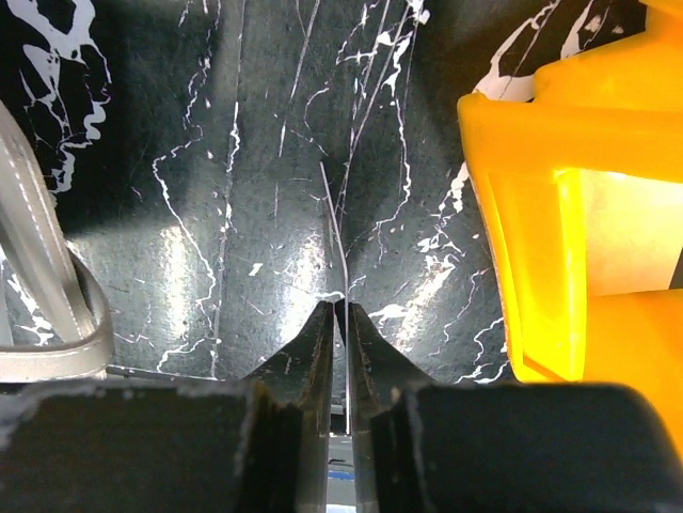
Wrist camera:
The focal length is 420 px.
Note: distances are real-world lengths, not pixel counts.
Let me check the distance from the point at [456, 34] to the point at [240, 218]. A rough figure will do. -> approximately 92 mm
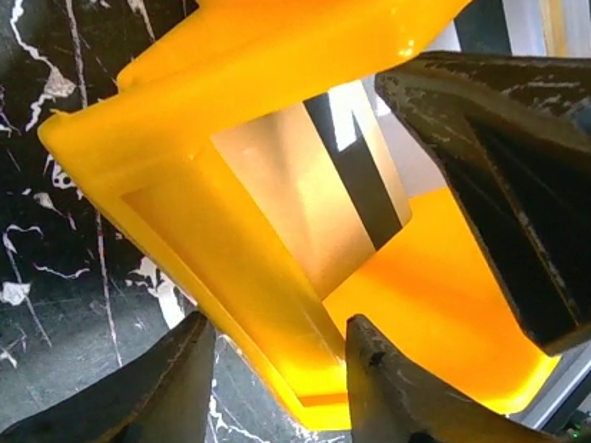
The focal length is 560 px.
Let me check the distance from the point at [179, 430] to the point at [322, 280]. A rough figure will do. -> approximately 91 mm
